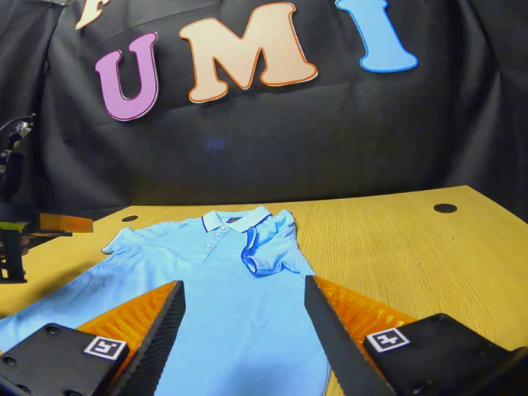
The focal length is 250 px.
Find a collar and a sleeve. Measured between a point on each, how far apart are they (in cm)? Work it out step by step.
Collar: at (250, 217), depth: about 56.1 cm
Sleeve: at (270, 253), depth: about 37.3 cm
Gap across the image: about 4.1 cm
Depth gap = 56.1 - 37.3 = 18.8 cm
Distance = sqrt(gap across the image^2 + depth gap^2) = sqrt(4.1^2 + 18.8^2) = 19.2 cm
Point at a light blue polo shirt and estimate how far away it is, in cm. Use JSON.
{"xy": [243, 340], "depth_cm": 21.5}
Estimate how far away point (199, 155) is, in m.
0.699
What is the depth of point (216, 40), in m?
0.596
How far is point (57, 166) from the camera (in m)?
0.855
